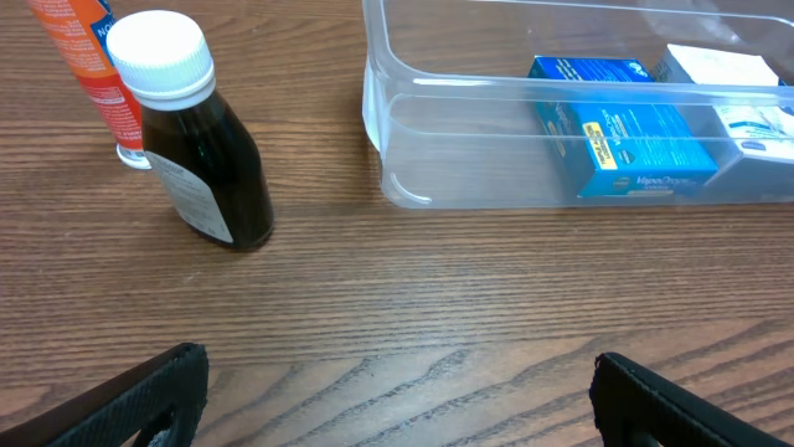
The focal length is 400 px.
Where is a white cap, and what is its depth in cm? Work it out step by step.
Position in the image: (158, 50)
Edges: (122, 78), (205, 40)
Apparent span = sqrt((205 - 122)^2 + (78 - 40)^2) = 91 px
Actual span ≈ 2.9 cm
Distance = focal length * actual span / apparent span = 400 * 2.9 / 91 = 12.7 cm
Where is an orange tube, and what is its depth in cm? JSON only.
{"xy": [78, 20], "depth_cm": 16.7}
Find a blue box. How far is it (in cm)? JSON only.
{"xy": [624, 162], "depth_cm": 22.6}
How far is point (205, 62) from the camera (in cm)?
13.8
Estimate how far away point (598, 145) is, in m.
0.219
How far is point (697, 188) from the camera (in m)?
0.250
